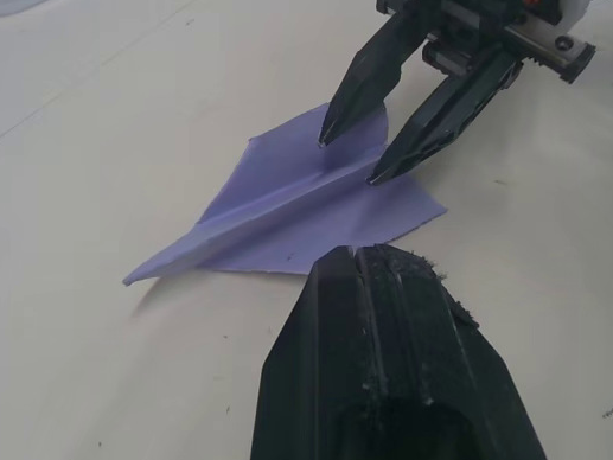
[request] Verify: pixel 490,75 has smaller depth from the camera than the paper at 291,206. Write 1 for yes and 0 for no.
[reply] 1
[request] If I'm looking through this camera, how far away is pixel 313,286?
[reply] 3.0 inches.
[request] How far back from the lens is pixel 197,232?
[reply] 8.5 inches.
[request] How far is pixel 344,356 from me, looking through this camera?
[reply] 2.4 inches.
